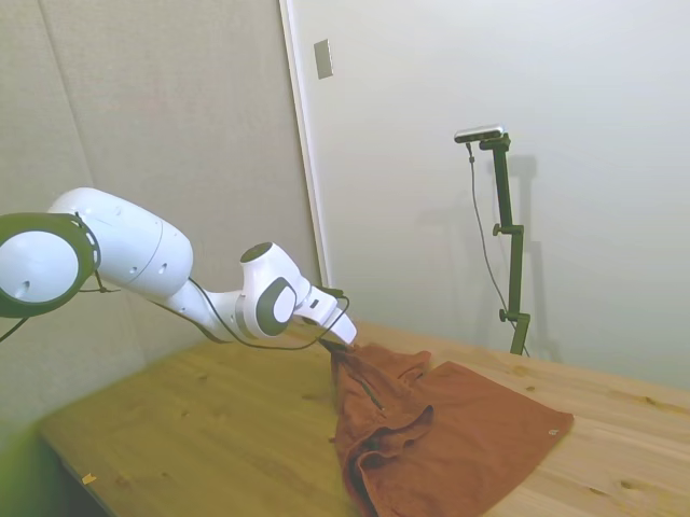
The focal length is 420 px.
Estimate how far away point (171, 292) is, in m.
0.600
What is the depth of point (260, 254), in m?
0.774
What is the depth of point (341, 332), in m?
0.839
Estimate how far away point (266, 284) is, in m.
0.755
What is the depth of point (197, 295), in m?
0.747
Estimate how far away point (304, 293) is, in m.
0.838
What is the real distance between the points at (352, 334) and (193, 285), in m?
0.320
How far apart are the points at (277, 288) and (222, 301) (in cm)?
11.3
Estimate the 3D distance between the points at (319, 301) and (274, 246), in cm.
14.2
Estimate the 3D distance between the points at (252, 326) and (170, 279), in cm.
19.9
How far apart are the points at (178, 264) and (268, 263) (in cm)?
21.5
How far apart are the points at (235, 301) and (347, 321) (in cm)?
22.6
